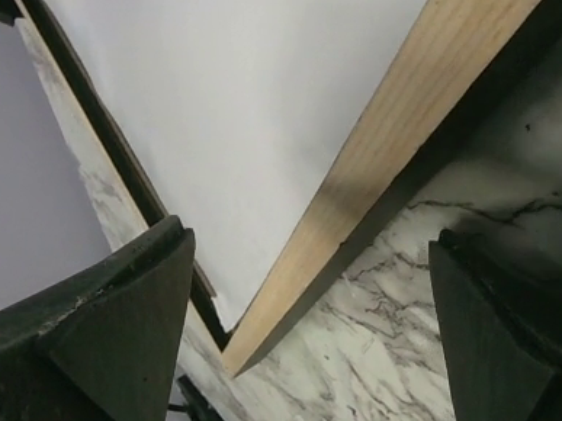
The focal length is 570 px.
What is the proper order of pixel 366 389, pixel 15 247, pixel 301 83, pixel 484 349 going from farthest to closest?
pixel 15 247, pixel 366 389, pixel 301 83, pixel 484 349

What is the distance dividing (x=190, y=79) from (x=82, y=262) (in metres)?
0.59

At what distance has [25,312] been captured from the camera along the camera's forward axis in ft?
0.31

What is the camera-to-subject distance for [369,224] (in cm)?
15.4

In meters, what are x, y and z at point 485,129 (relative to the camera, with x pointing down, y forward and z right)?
(-0.018, 0.120, 0.045)

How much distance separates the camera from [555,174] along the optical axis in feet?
0.36

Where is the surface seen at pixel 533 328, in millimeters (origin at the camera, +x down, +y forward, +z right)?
(17, 80, 36)

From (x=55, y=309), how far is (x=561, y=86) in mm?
95

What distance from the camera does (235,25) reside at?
18.7 centimetres

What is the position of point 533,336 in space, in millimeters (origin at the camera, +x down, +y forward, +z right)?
(17, 77, 35)

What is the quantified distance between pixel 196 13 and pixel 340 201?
104 mm

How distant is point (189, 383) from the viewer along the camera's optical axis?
646 mm

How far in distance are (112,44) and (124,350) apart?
25.6 centimetres

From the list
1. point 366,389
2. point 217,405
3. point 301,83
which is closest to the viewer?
point 301,83

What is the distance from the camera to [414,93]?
0.10 m

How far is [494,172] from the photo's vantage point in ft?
0.40

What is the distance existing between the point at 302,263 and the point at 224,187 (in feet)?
0.31

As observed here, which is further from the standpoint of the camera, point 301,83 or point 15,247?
point 15,247

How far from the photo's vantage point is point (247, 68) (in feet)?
0.64

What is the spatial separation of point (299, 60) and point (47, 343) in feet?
0.36

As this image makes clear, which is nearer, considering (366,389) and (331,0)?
(331,0)

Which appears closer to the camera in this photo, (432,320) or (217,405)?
(432,320)

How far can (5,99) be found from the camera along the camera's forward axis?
2.182 ft
